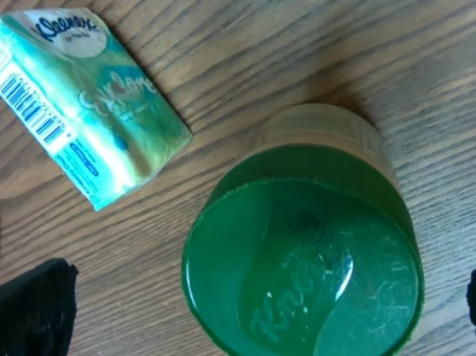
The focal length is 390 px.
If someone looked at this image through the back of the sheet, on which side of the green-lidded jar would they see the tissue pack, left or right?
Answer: Right.
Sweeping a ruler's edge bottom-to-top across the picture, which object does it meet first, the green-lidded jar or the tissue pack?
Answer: The green-lidded jar.
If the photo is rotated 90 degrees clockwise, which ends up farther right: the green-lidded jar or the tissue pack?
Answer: The tissue pack.
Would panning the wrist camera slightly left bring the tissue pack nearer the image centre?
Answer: Yes.
